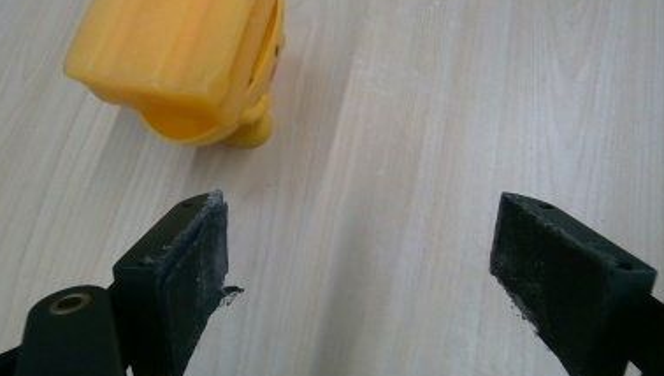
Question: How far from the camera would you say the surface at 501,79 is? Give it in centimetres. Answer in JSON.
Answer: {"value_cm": 22.9}

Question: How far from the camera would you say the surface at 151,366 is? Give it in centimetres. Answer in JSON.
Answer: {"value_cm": 6.8}

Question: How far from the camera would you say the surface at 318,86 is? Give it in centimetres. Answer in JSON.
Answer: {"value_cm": 23.9}

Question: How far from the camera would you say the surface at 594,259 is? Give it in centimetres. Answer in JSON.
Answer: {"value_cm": 6.7}

